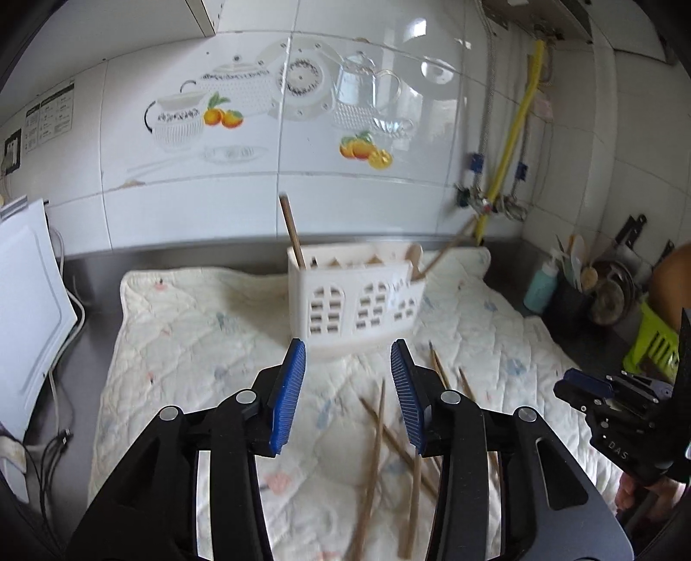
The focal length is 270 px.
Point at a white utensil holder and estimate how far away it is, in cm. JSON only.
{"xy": [356, 304], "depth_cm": 33.2}
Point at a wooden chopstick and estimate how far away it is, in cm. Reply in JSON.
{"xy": [296, 248], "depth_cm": 26.2}
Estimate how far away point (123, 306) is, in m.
0.353
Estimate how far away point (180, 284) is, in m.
0.390
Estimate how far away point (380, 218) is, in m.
0.497
